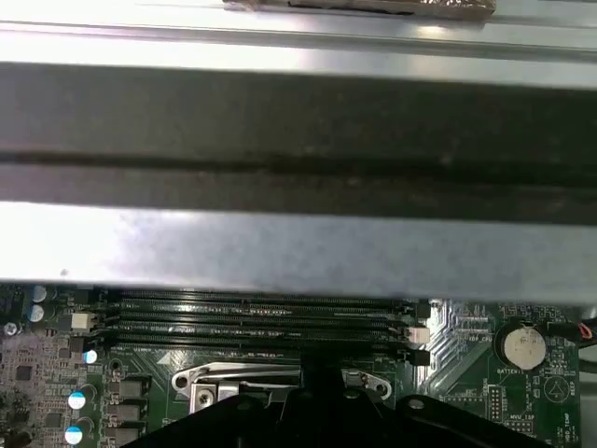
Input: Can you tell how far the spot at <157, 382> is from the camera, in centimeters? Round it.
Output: Estimated at 17 centimeters.
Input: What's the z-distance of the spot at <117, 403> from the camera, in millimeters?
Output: The camera is 171 millimeters from the spot at <117, 403>.
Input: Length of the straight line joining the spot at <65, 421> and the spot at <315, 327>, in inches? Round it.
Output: It comes to 5 inches.
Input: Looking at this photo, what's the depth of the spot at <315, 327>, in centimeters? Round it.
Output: I'd estimate 17 centimeters.
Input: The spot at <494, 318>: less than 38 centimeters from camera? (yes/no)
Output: Yes
